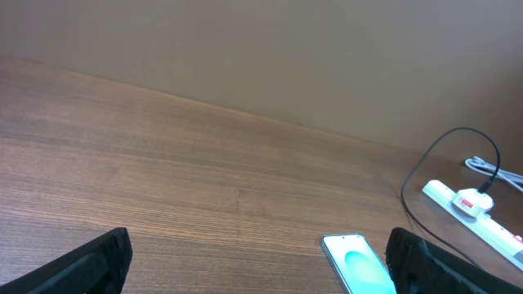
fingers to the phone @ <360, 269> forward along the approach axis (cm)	15
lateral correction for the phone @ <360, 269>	right
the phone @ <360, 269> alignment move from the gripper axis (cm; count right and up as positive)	[12, -20]
